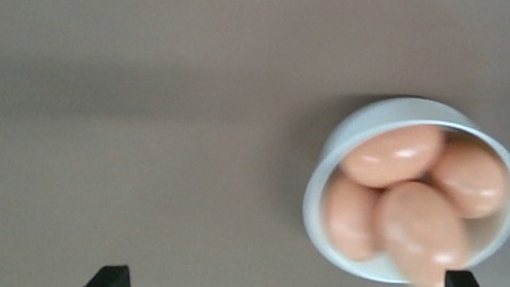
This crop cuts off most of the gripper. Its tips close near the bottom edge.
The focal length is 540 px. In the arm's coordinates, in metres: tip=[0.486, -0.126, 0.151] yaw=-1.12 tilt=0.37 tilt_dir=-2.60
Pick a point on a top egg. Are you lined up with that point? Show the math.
Top egg: at (422, 233)
Spot straight below the gripper: (294, 62)
Error right in the picture ≈ 0.063 m
Error up in the picture ≈ -0.066 m
Picture right, in the arm's axes = (cos(yaw), sin(yaw)) = (cos(-1.12), sin(-1.12)) = (0.436, -0.900)
Picture up, in the arm's axes = (-sin(yaw), cos(yaw)) = (0.900, 0.436)
Move = error right × picture right + error up × picture up = 0.063 × (0.436, -0.900) + (-0.066) × (0.900, 0.436) = (-0.032, -0.085) m
Goal = tip + move = (0.486, -0.126) + (-0.032, -0.085) = (0.454, -0.211) m
Distance to move = √((-0.032)² + (-0.085)²) = 0.091 m
Lined up (within 0.02 m)? 0.091 ≥ 0.02, so no
